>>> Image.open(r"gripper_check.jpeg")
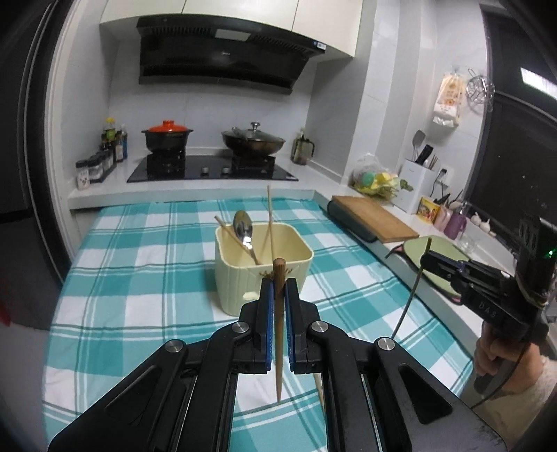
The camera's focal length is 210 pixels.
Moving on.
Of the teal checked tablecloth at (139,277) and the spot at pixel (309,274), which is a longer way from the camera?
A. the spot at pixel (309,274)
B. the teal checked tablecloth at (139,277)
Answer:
A
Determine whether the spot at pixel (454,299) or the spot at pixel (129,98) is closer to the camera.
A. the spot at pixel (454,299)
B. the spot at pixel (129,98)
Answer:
A
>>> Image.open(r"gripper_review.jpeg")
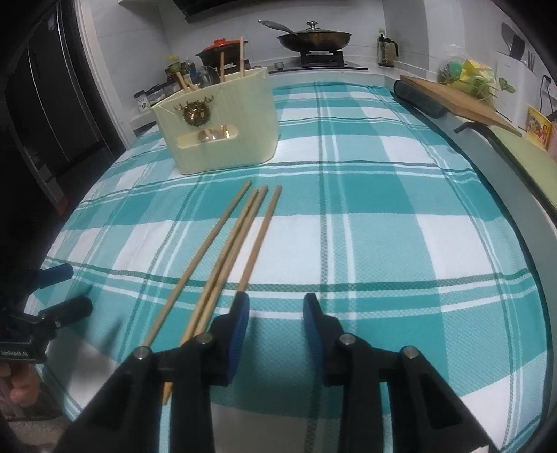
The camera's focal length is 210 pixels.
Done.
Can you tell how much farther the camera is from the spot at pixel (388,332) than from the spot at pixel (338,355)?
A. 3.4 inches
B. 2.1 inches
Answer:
B
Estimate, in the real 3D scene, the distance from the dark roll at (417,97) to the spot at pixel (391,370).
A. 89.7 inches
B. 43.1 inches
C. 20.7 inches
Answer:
C
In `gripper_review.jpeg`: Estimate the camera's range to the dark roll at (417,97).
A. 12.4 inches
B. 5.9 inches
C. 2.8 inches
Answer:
A
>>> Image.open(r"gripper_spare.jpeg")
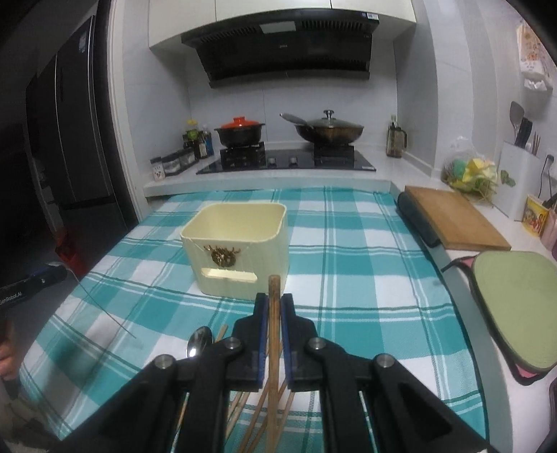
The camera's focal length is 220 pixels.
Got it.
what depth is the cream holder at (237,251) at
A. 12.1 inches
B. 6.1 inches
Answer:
A
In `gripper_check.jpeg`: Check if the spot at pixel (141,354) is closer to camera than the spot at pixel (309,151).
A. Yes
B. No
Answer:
A
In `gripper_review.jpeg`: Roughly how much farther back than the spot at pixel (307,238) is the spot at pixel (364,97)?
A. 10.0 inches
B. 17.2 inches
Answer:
A
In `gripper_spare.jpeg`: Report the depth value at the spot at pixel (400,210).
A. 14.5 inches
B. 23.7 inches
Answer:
B
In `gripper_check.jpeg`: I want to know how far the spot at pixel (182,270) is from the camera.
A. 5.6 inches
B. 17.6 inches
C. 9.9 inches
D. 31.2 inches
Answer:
B
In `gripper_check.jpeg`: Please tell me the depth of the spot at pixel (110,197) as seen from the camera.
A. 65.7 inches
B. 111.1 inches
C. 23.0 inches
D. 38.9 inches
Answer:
C
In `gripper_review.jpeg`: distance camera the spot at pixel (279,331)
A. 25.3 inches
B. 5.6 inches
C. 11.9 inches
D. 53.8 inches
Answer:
B
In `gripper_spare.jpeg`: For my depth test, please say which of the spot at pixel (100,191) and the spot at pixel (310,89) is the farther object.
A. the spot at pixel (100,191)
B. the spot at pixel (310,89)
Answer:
B
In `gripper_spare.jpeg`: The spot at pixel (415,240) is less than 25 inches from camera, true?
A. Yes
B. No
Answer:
A
